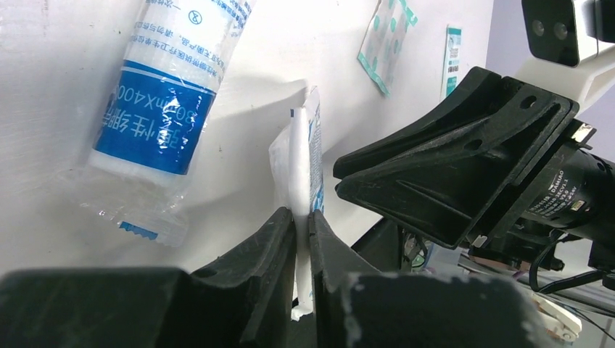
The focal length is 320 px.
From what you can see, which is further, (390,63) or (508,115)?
(390,63)

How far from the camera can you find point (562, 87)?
0.572 ft

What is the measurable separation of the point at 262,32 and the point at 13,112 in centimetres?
11.5

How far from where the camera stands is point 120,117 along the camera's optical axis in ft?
0.350

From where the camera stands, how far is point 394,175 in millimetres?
189

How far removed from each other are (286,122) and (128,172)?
108 millimetres

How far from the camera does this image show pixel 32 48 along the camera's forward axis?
101 mm

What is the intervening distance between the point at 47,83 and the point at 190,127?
0.048 m

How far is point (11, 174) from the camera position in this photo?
103mm

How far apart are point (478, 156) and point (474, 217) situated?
0.122ft

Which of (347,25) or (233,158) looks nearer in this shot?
(233,158)

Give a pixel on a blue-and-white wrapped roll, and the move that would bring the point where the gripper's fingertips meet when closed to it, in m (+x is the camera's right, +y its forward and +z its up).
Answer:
(170, 109), offset (-0.046, -0.038, 0.041)

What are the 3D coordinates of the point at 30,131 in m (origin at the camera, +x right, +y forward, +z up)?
(-0.095, 0.105, 0.015)

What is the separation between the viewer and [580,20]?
0.156 meters

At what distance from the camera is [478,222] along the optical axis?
0.630 ft

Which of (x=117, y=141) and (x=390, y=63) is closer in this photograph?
(x=117, y=141)

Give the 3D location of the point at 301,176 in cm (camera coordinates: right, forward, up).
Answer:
(-0.4, 13.5, 0.0)

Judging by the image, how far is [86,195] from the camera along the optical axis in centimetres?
12.1
